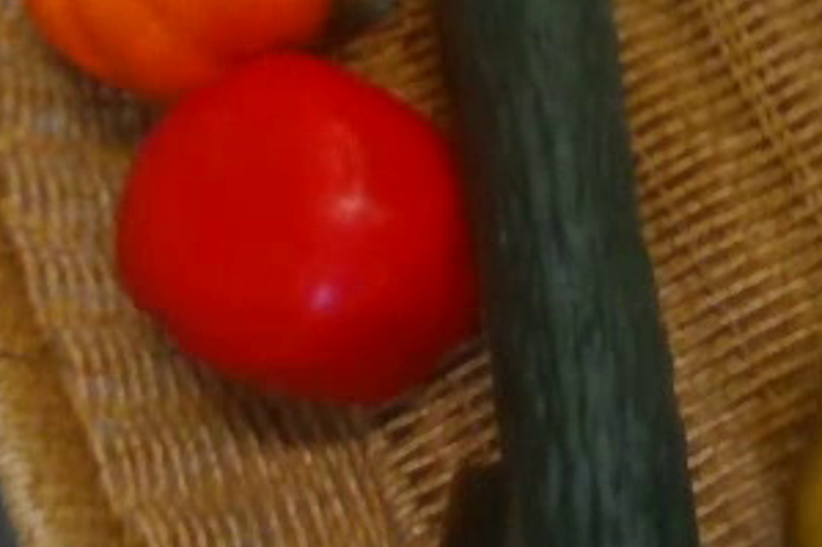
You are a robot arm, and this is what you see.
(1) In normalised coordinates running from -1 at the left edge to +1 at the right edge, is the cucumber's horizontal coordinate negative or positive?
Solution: Positive.
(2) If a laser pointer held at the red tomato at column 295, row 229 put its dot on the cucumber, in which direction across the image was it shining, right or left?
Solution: Right.
